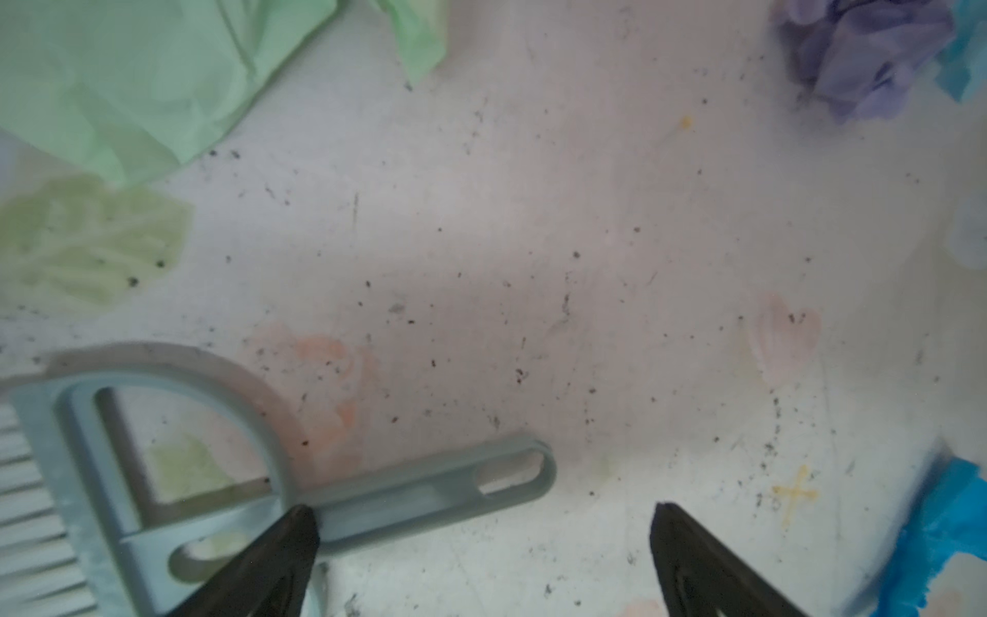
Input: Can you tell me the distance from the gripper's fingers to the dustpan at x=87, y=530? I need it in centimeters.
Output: 10.4 cm
